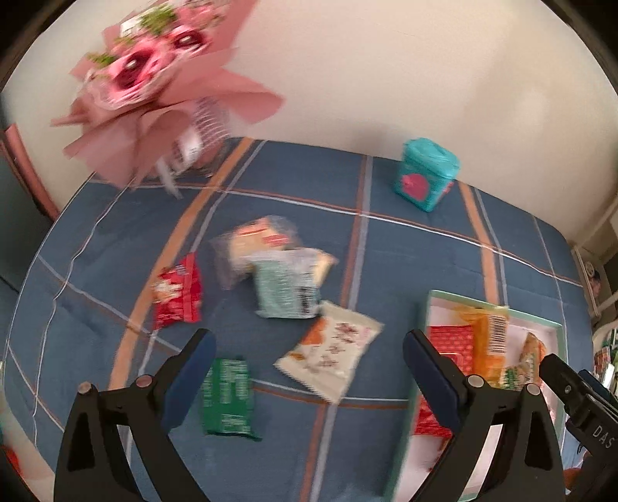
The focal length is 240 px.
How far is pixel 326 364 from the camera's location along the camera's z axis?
200 millimetres

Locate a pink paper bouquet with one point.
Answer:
(155,77)

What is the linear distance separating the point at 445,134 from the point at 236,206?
37.9 cm

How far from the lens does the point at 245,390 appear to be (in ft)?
0.573

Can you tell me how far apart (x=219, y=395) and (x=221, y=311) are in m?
0.094

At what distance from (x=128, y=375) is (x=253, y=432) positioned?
0.154 meters

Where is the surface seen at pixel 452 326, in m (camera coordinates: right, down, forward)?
(0.156, 0.067, 0.215)

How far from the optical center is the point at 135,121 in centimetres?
19.4

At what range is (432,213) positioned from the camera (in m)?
0.329

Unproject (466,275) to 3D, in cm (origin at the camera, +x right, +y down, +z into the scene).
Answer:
(21.5, 1.4, 27.1)

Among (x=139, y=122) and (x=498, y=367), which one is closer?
(x=498, y=367)

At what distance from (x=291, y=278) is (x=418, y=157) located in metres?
0.243

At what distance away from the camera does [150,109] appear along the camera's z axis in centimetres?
19.4

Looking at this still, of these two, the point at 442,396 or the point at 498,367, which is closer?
the point at 442,396

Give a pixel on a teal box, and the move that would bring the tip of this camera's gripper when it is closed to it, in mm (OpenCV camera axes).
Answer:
(425, 174), offset (166, -162, 156)

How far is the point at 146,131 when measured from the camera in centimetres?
20.9

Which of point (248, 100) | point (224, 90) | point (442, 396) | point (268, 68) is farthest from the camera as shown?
point (268, 68)

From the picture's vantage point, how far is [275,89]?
0.331 meters

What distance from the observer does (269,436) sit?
0.176m

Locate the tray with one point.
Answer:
[430,320]
